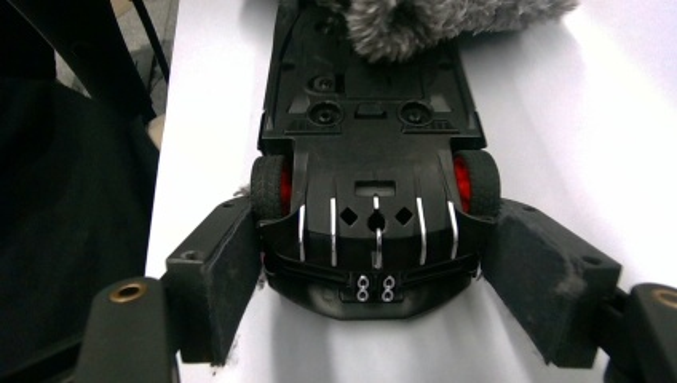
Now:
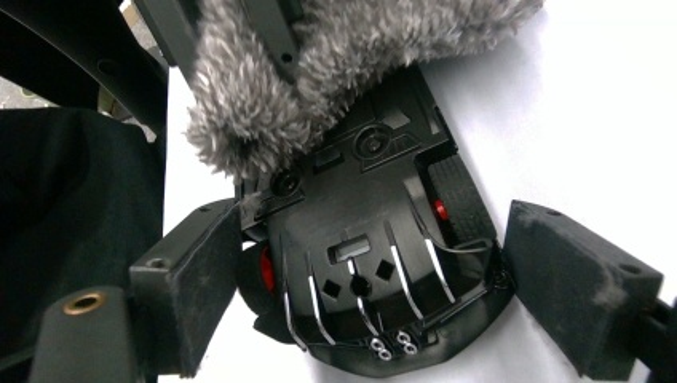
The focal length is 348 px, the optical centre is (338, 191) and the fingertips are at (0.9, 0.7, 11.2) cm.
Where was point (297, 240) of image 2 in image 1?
[326, 165]
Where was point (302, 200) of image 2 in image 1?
[338, 134]
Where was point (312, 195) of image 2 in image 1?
[349, 133]
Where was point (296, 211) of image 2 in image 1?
[329, 141]
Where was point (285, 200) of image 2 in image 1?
[319, 128]
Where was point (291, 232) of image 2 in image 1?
[321, 156]
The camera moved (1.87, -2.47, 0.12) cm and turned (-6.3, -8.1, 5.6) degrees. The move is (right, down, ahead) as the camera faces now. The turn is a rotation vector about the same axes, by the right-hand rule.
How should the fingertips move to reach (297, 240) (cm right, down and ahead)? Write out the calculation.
Match in image 1: (326, 165)
Lens distortion: small
With the camera's turn undone = (326, 165) rotated by (6.3, 8.1, -5.6) degrees = (371, 125)
Disparity in y = 125 - 240 = -115 px
Pixels from centre = 125 - 191 = -66 px
Depth = (focal length · move down - pixels from centre · move ahead) / disparity = (348 · (-2.47) - (-66) · 0.12) / (-115) = (-859.56 - (-7.92)) / (-115) = -851.64 / (-115) = 7.4 cm
Right of the camera = (x - centre x) · depth / focal length = (297 - 338) · 7.4 / 348 = -0.9 cm
Down from the camera = (y - centre y) · depth / focal length = (240 - 191) · 7.4 / 348 = 1.0 cm
From the fingertips = (right, down, depth) - fingertips = (-0.9, 1.0, 7.4) - (0.9, 0.7, 11.2) = (-1.8, 0.3, -3.8) cm
Between the fingers? maybe
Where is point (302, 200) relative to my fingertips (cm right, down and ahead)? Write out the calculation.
Match in image 1: (338, 134)
Lens distortion: small
With the camera's turn undone = (338, 134) rotated by (6.3, 8.1, -5.6) degrees = (380, 91)
Disparity in y = 91 - 200 = -109 px
Pixels from centre = 91 - 191 = -100 px
Depth = (focal length · move down - pixels from centre · move ahead) / disparity = (348 · (-2.47) - (-100) · 0.12) / (-109) = (-859.56 - (-12)) / (-109) = -847.56 / (-109) = 7.8 cm
Right of the camera = (x - centre x) · depth / focal length = (302 - 338) · 7.8 / 348 = -0.8 cm
Down from the camera = (y - centre y) · depth / focal length = (200 - 191) · 7.8 / 348 = 0.2 cm
From the fingertips = (right, down, depth) - fingertips = (-0.8, 0.2, 7.8) - (0.9, 0.7, 11.2) = (-1.7, -0.5, -3.4) cm
Between the fingers? maybe
